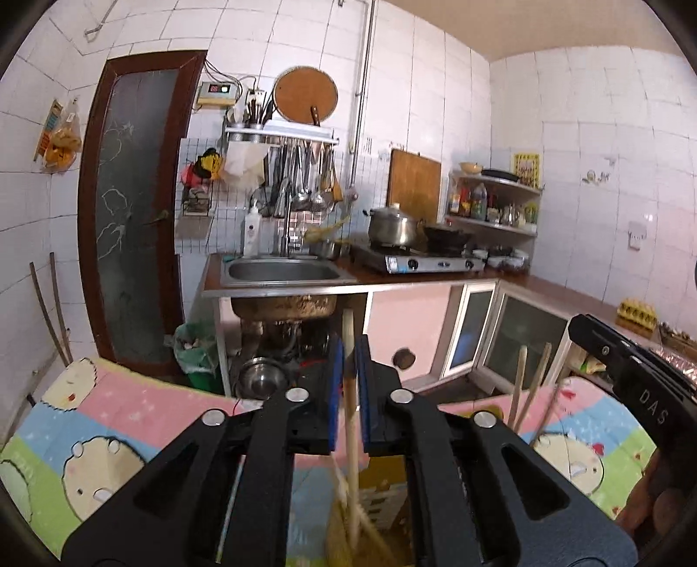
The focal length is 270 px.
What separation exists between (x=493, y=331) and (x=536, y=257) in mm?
752

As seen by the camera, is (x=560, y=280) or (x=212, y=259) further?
(x=560, y=280)

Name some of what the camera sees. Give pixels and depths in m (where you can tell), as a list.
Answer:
- pale wooden chopstick (350, 414): 0.105 m
- hanging utensil rack (301, 174): 1.285 m
- steel sink (283, 271): 1.108 m
- dark door (130, 209): 1.011 m
- cartoon-printed quilt (109, 418)
- brownish box (384, 493): 0.148 m

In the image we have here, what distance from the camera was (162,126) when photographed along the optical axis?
3.144 ft

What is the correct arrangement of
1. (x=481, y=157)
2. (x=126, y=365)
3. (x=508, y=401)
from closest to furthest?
1. (x=508, y=401)
2. (x=126, y=365)
3. (x=481, y=157)

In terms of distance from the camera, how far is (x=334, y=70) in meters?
1.24

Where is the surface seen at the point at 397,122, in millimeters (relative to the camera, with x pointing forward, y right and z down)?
(1509, 316, -994)

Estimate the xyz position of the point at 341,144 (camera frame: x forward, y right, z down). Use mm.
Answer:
(1393, -37, -754)

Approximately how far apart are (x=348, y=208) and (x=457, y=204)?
2.890 ft

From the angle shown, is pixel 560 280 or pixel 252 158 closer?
pixel 252 158

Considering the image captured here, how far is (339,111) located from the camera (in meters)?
1.33

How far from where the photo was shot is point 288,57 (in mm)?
1103

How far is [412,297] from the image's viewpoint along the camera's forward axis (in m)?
1.23

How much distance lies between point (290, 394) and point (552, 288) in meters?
1.85

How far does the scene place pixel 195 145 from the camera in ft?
3.49

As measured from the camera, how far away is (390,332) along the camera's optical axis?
1.24 m

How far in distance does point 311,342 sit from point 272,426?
138.5 centimetres

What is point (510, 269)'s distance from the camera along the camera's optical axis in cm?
163.3
